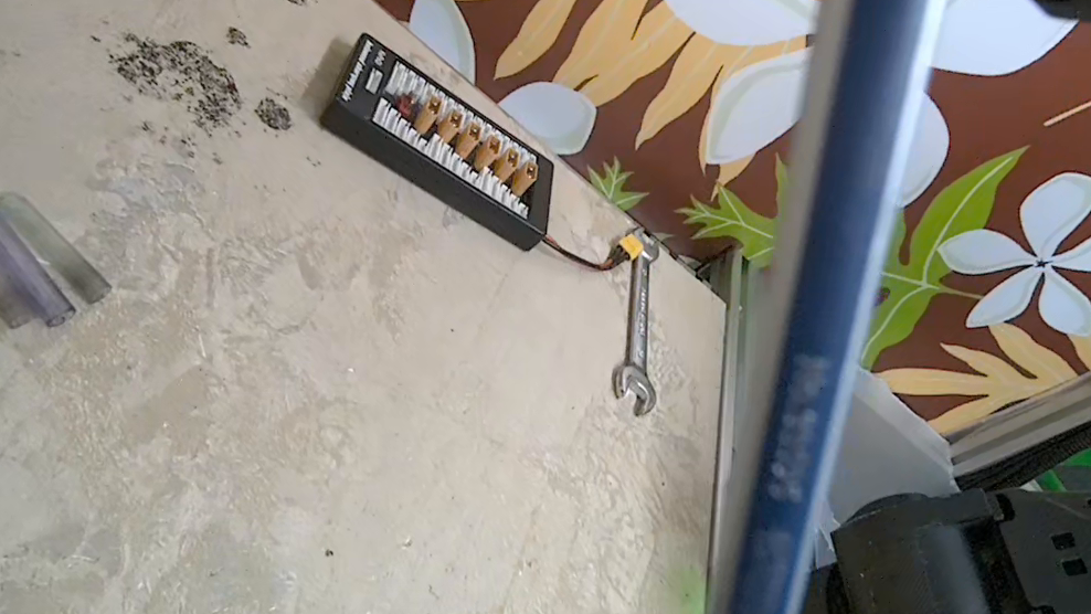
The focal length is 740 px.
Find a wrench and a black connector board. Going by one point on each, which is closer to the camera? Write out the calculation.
Wrench: pixel (629, 378), depth ≈ 46.8 cm
Black connector board: pixel (393, 110), depth ≈ 42.4 cm
Compare the depths: 42.4 < 46.8
Closer to the camera: black connector board
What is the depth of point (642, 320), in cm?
50.2
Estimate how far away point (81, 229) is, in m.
0.300
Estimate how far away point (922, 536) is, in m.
0.340
